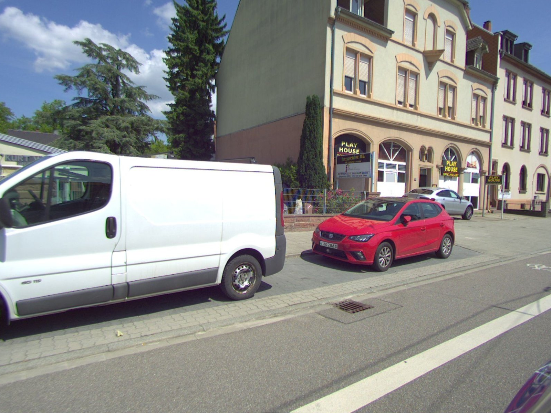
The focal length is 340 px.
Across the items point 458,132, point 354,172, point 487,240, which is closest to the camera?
point 487,240

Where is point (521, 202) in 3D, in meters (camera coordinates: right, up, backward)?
(19.79, 0.32, -27.64)

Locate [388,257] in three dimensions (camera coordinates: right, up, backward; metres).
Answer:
(2.37, -1.02, -7.17)

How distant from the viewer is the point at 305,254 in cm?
814

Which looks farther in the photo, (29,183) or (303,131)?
(303,131)

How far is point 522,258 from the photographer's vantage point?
869 centimetres

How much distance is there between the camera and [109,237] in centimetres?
383

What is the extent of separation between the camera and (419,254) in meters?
8.59

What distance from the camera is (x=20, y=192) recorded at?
11.6ft

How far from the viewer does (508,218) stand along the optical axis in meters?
19.6

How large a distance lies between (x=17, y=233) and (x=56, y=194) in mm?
498

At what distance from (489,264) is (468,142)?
17.5 m

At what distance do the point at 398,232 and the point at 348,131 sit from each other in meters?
10.3

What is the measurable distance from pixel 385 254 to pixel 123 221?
511 cm

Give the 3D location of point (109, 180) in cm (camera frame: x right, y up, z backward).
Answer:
(-184, 28, -376)

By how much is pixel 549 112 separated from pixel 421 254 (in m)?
30.8

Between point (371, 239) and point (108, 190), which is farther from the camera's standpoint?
point (371, 239)

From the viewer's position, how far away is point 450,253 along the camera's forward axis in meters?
8.58

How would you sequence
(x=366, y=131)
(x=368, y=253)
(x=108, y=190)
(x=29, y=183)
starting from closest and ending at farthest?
1. (x=29, y=183)
2. (x=108, y=190)
3. (x=368, y=253)
4. (x=366, y=131)

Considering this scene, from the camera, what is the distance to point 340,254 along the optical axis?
715 cm

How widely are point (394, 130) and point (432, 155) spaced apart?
13.1ft

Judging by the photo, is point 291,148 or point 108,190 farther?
point 291,148

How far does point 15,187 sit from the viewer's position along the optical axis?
337 cm
